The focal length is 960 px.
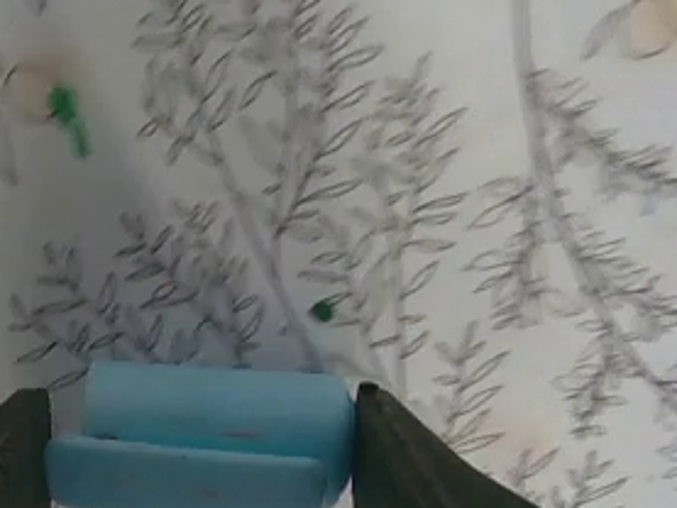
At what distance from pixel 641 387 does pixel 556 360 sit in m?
0.017

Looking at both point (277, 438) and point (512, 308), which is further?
point (512, 308)

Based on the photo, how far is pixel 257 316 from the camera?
151 mm

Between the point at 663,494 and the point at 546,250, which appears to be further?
the point at 663,494

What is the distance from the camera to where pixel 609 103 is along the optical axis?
0.146 metres

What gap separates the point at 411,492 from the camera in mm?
101

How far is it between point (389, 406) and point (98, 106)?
0.058 m

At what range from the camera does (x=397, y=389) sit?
0.528ft

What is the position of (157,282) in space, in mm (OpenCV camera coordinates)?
(-28, 4, 146)

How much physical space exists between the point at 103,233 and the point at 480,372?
0.216ft

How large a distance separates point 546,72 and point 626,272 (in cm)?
3.7

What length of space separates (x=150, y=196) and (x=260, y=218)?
17mm

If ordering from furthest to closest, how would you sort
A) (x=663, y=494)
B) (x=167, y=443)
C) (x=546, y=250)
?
(x=663, y=494), (x=546, y=250), (x=167, y=443)

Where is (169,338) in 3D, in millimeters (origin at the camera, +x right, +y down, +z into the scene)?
(-27, 13, 150)

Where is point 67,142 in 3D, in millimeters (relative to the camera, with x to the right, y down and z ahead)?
(-39, -16, 135)

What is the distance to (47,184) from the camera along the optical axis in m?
0.137

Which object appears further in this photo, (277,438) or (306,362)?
(306,362)

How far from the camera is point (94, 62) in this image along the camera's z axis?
0.131m

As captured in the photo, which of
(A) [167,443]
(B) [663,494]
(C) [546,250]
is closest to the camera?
(A) [167,443]

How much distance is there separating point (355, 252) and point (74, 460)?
52mm

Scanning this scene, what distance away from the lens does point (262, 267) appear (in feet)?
0.485

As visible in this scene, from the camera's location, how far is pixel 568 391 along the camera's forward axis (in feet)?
0.546

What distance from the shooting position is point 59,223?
0.139 metres
